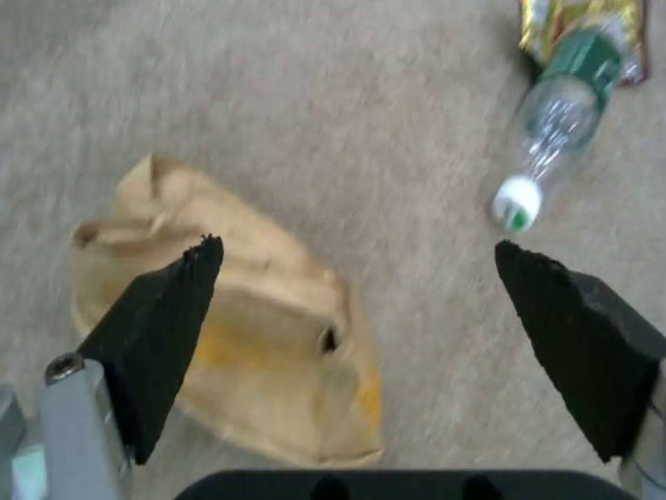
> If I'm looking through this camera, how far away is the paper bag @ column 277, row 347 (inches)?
6.9
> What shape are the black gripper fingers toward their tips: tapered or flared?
The black gripper fingers are tapered, narrowing toward their tips.
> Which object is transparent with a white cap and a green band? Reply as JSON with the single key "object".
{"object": "plastic bottle"}
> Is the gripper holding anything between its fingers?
No, nothing is held between the gripper's fingers.
